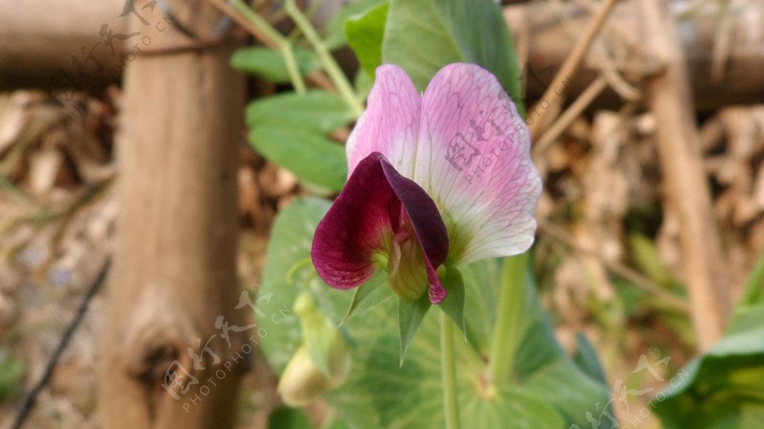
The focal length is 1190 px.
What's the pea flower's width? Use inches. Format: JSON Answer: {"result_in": 1.4}
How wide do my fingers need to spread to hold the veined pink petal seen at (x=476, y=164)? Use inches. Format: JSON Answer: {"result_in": 0.6}
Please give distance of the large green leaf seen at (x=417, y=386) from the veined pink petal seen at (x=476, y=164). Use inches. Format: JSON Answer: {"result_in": 3.2}
